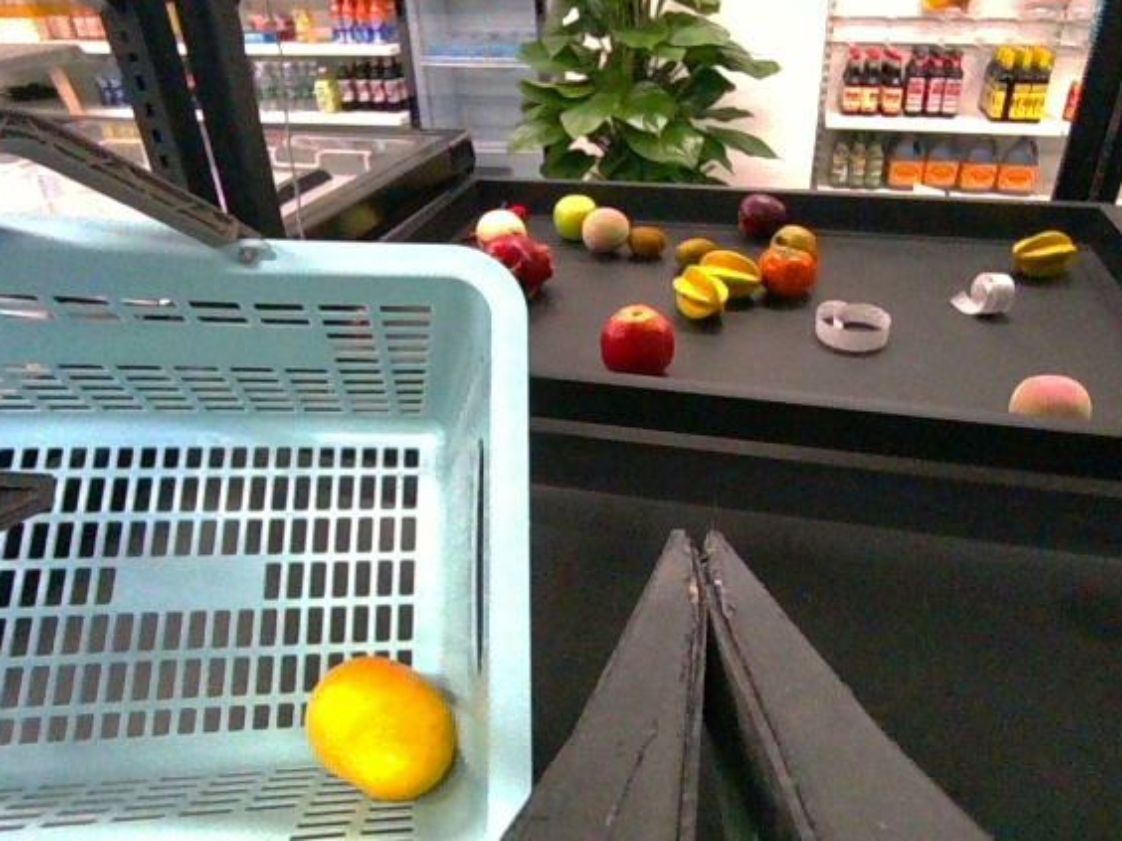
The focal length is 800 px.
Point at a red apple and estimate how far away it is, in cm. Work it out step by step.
Location: (635, 340)
Opposite edges: (599, 339), (675, 339)
Span in pixels = 675 - 599 = 76 px
True span ≈ 10.0 cm
Depth = focal length · true span / span in pixels = 800 · 10.0 / 76 = 105.3 cm
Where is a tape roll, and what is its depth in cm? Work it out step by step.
Location: (850, 327)
Opposite edges: (813, 324), (889, 332)
Span in pixels = √((889 - 813)² + (332 - 324)²) = 76 px
True span ≈ 10.3 cm
Depth = focal length · true span / span in pixels = 800 · 10.3 / 76 = 108.4 cm
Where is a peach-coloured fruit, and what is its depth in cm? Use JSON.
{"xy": [1049, 396], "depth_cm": 88.4}
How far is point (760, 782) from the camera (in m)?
0.069
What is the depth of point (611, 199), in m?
1.579
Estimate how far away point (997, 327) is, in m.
1.143
